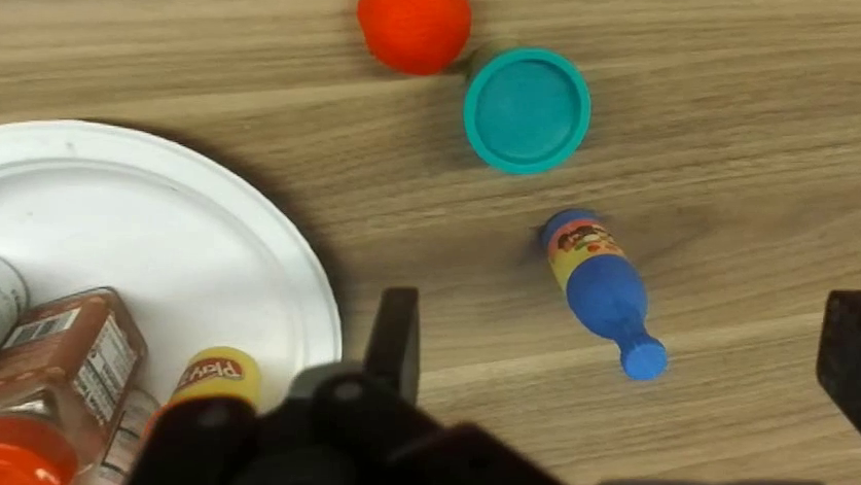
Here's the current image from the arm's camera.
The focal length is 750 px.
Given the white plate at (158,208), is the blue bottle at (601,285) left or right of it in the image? Right.
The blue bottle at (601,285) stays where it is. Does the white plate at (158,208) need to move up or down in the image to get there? Down.
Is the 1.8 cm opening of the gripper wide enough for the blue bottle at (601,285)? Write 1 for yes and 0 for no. 0
